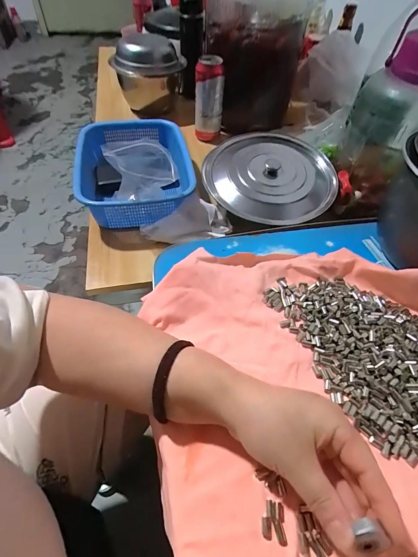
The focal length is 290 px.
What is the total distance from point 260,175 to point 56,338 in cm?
41.6

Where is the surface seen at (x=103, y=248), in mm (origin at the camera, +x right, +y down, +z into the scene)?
(-182, -52, 500)

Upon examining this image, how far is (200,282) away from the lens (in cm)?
34.2

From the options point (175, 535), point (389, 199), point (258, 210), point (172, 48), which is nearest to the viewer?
point (175, 535)

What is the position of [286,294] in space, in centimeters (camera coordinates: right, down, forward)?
(9.3, 1.9, 34.8)

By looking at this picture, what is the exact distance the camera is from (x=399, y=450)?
0.827 feet

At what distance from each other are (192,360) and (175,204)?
1.099 feet

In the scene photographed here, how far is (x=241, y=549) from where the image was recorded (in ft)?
0.684

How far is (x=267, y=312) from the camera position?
0.333m

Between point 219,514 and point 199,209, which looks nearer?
point 219,514

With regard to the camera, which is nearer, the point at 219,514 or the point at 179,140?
the point at 219,514

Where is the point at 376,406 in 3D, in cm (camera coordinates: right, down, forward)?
(15.6, 11.9, 27.0)

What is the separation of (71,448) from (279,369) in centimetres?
27.2

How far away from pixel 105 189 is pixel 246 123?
1.425ft

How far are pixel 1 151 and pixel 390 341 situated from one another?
1.852 meters

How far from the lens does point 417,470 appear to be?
245 millimetres

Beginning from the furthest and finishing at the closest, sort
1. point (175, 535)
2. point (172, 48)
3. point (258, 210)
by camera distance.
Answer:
point (172, 48), point (258, 210), point (175, 535)

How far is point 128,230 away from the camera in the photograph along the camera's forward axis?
1.729 ft

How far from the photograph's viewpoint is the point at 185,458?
24.1cm

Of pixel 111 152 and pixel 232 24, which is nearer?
pixel 111 152

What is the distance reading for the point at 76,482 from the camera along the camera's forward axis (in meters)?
0.362

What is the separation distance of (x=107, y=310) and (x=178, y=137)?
49.3cm

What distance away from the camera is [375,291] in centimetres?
35.8
